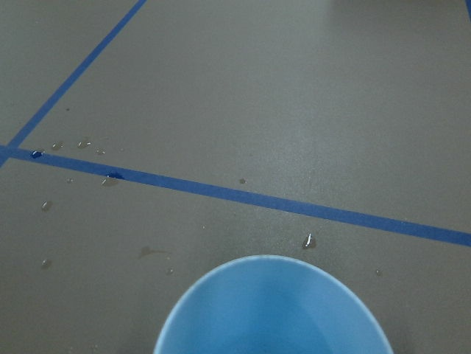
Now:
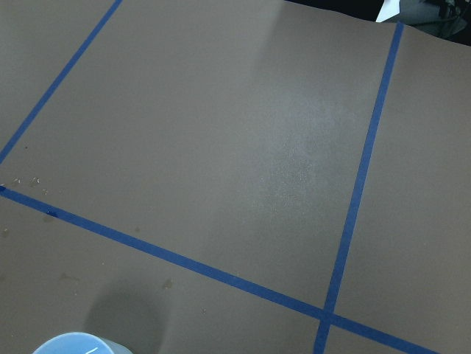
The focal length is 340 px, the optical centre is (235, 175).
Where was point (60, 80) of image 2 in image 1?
[103, 47]
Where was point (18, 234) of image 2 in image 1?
[67, 205]
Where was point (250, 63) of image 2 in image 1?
[321, 18]
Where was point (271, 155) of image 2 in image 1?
[386, 90]
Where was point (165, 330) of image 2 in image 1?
hidden
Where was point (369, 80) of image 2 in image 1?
[458, 21]
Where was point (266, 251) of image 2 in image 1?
[431, 187]
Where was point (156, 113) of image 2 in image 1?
[229, 65]
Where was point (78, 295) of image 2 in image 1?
[174, 275]
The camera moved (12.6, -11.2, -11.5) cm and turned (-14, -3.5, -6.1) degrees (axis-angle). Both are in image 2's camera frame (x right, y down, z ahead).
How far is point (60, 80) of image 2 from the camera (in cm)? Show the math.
Same point in image 1: (103, 47)
Lens distortion: small
Without the rotation = (103, 47) rotated by (14, 3.5, 6.1) degrees = (130, -70)
Shift in y = -70 - 80 = -150 px
Pixels from centre = -70 - 175 = -245 px
Depth = (focal length * move down - pixels from centre * move ahead) / shift = (340 * (-11.2) - (-245) * (-11.5)) / (-150) = (-3808 - 2817.5) / (-150) = -6625.5 / (-150) = 44.2 cm
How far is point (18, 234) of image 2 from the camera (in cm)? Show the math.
Same point in image 1: (67, 205)
Lens distortion: small
Without the rotation = (67, 205) rotated by (14, 3.5, 6.1) degrees = (92, 105)
Shift in y = 105 - 234 = -129 px
Pixels from centre = 105 - 175 = -70 px
Depth = (focal length * move down - pixels from centre * move ahead) / shift = (340 * (-11.2) - (-70) * (-11.5)) / (-129) = (-3808 - 805) / (-129) = -4613 / (-129) = 35.8 cm
